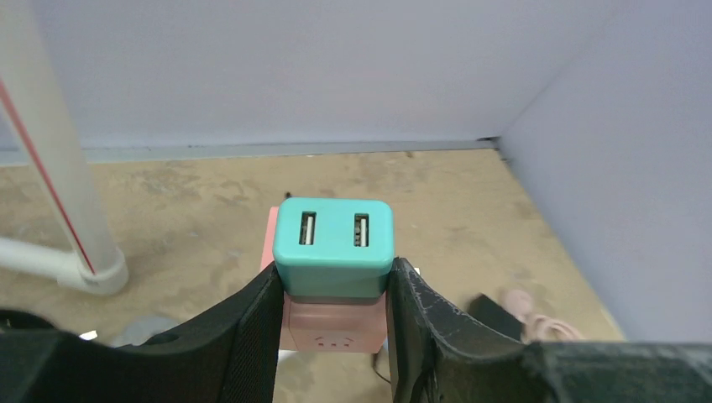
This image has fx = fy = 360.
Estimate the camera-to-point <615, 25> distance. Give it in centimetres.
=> 58.2 centimeters.
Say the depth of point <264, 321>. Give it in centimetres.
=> 10.4 centimeters.
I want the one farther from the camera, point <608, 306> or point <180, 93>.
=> Point <608, 306>.
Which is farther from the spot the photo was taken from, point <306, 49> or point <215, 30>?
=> Point <306, 49>.
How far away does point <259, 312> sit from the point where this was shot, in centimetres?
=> 9.9 centimeters.
